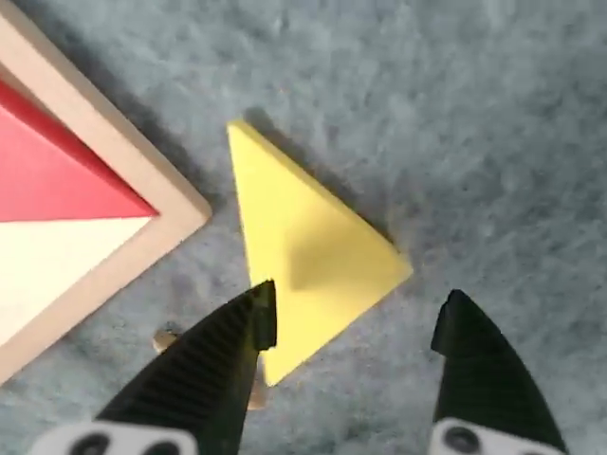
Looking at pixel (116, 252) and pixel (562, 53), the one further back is pixel (116, 252).
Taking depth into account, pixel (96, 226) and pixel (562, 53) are 13.8 cm apart.
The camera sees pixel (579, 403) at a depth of 16.1 cm.
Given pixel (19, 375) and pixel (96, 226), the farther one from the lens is pixel (19, 375).
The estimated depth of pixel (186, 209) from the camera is 12.0 cm.
